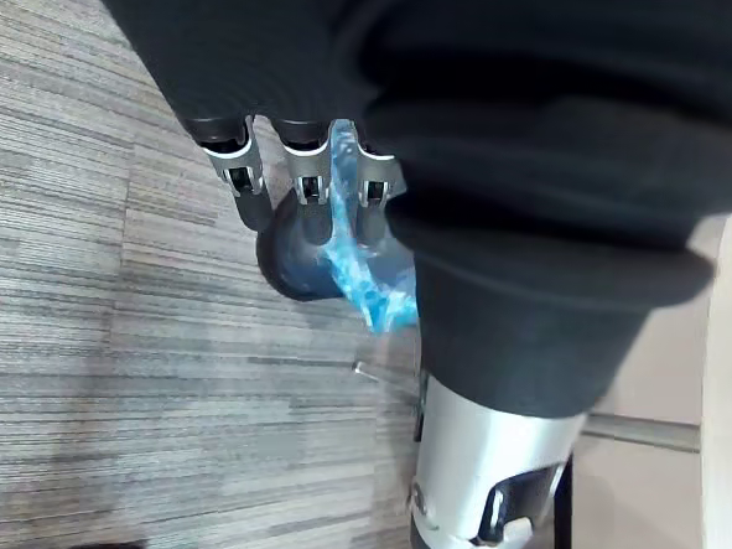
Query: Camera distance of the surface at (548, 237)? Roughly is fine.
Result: 6 cm
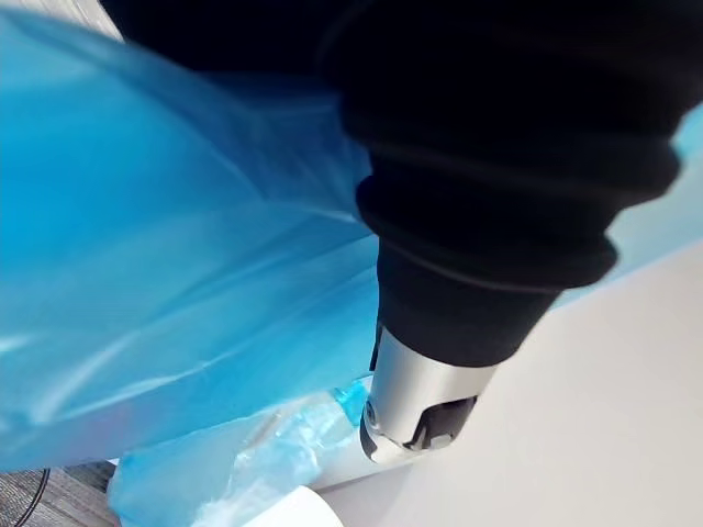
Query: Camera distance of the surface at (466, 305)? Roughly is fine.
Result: 9 cm
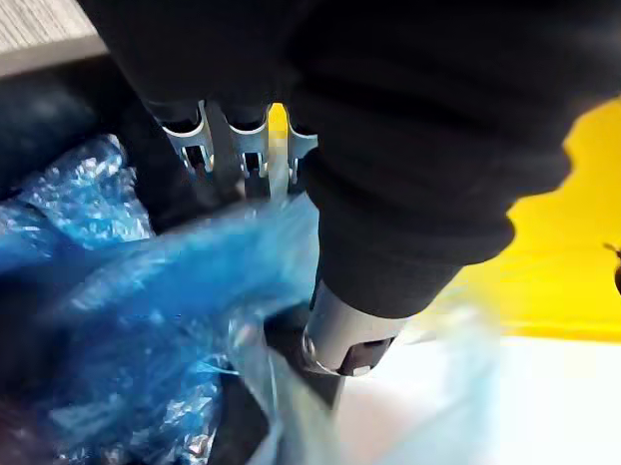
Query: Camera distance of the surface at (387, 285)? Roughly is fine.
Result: 9 cm
